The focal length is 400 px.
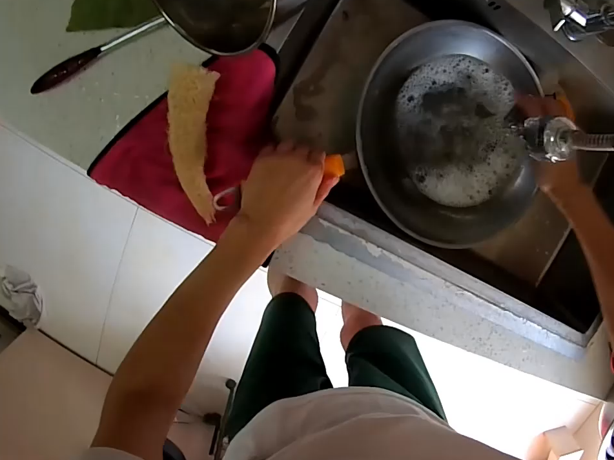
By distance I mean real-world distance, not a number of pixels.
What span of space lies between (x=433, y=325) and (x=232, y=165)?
1.144ft

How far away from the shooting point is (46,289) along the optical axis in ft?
4.541

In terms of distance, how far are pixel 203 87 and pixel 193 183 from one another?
11.0 cm

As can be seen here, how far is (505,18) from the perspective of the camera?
1.515 feet

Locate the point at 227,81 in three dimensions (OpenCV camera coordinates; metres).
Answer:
(-0.099, -0.176, 0.446)

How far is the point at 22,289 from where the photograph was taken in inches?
53.89

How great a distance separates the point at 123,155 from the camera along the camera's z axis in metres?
0.459

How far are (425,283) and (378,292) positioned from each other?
0.064 meters

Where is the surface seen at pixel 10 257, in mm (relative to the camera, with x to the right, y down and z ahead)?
(-1266, 112, 1327)

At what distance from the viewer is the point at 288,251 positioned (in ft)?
1.668

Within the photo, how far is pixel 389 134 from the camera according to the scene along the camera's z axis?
23.84 inches

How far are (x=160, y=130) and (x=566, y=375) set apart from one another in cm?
74.1

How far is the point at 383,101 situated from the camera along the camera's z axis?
57.5cm

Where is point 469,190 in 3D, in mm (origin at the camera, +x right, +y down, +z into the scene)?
(274, -68, 633)

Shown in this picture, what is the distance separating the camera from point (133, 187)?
47.2 centimetres

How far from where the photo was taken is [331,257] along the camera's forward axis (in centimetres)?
51.0
